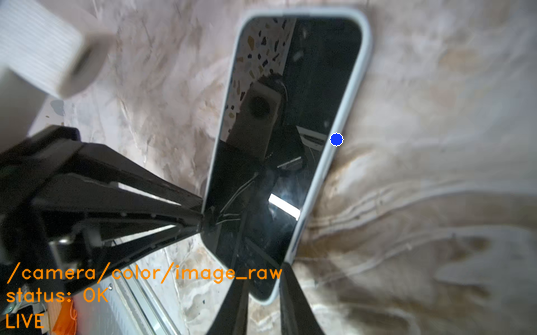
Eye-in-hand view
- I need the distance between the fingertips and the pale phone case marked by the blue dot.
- 71 mm
